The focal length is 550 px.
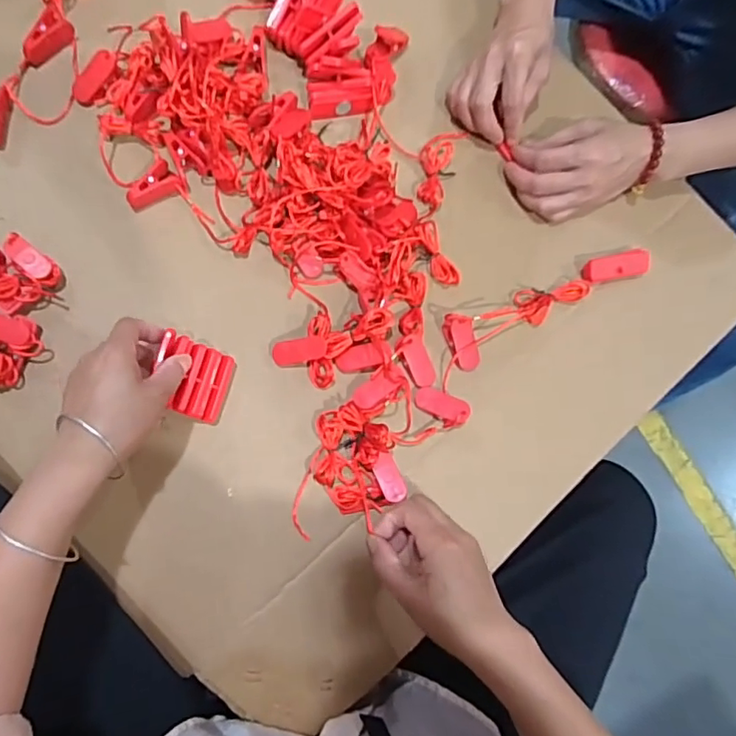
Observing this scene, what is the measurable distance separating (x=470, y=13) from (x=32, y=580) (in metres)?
0.630

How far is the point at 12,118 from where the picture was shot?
1.573 feet

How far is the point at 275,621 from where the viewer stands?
0.447m

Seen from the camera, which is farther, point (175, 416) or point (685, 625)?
point (685, 625)

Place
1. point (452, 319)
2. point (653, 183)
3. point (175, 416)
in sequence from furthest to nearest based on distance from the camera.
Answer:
point (653, 183)
point (452, 319)
point (175, 416)

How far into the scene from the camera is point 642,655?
93.2 cm

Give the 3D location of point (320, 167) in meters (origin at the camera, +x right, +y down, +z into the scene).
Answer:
(-0.045, -0.168, 0.489)

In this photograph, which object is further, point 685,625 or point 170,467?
point 685,625

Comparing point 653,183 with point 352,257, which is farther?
point 653,183

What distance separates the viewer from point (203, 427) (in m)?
0.459

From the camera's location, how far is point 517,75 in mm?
517

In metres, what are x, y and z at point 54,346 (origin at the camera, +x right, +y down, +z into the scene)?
(-0.276, -0.017, 0.454)

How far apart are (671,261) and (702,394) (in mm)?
636

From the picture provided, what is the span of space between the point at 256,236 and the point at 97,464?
25.0 cm

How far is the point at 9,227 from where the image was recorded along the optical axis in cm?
46.8

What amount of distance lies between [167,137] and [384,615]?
0.463 metres

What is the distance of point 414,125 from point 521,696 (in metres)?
0.493

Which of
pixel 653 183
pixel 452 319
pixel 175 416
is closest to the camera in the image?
pixel 175 416

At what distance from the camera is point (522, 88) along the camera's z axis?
521 millimetres

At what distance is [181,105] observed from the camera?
0.474 m

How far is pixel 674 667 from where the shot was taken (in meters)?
0.932

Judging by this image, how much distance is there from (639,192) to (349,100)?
0.284m

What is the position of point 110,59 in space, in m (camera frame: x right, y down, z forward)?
(-0.229, -0.267, 0.487)
